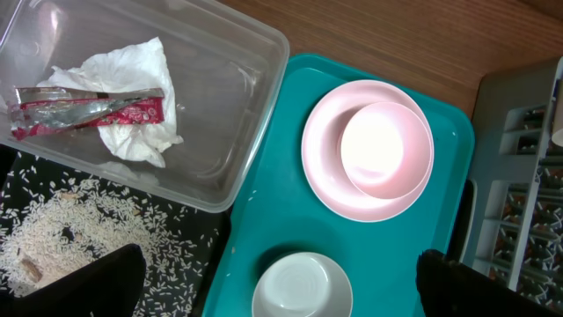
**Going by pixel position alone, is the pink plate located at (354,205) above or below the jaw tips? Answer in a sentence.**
The pink plate located at (354,205) appears above the jaw tips in the photo.

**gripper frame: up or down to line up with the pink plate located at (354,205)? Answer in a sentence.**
In the gripper's frame, pointing straight at the pink plate located at (354,205) requires the gripper to move down.

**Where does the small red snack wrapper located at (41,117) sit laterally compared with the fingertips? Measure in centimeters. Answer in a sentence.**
To line the gripper up with the small red snack wrapper located at (41,117), it needs to move 20.4 centimeters to the left.

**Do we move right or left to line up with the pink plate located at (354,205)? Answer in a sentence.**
Measured against the claw, the pink plate located at (354,205) lies right.

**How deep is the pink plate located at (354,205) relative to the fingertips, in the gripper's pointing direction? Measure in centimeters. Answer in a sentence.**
Only counting the approach direction, the pink plate located at (354,205) is forward of the fingertip plane by 24.5 centimeters.

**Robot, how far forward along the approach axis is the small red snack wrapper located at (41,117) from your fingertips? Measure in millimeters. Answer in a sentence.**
The forward distance from the fingertips along the gripper's axis to the small red snack wrapper located at (41,117) is 160 millimeters.

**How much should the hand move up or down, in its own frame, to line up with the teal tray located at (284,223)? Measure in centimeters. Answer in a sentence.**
The gripper's vertical error to the teal tray located at (284,223), expressed in its own frame, is 16.9 centimeters down.

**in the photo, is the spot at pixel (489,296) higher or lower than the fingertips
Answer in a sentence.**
In the photo, the spot at pixel (489,296) appears lower than the fingertips.

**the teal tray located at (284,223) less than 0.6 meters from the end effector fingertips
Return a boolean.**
True

